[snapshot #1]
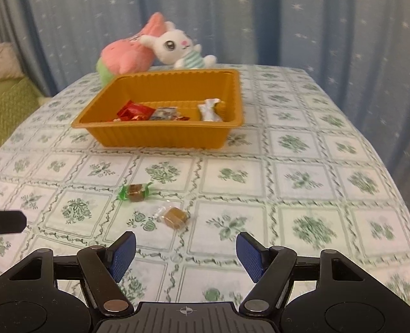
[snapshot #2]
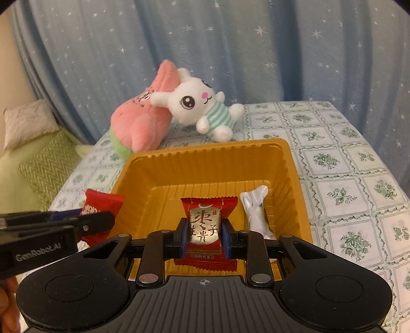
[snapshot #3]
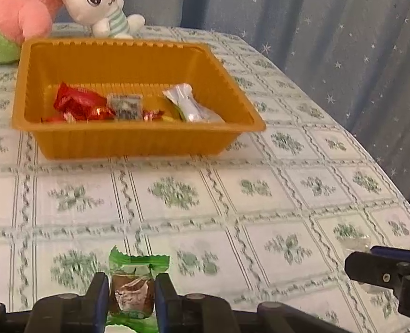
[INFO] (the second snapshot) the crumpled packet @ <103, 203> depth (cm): 16.6
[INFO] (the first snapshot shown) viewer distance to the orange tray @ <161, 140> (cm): 37.3
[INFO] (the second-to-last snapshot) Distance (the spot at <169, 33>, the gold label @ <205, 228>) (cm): 66.6
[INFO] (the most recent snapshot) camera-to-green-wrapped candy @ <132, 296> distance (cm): 13.2
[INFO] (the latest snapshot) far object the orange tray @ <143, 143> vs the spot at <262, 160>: spot at <262, 160>
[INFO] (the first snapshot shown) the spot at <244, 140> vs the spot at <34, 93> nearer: spot at <244, 140>
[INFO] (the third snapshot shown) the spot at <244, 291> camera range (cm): 29.6
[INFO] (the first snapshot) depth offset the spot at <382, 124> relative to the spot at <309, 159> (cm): 35.4
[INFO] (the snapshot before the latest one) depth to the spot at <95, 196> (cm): 16.9
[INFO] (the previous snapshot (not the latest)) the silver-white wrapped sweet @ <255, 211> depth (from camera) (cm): 24.7
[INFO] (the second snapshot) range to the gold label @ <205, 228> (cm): 13.0
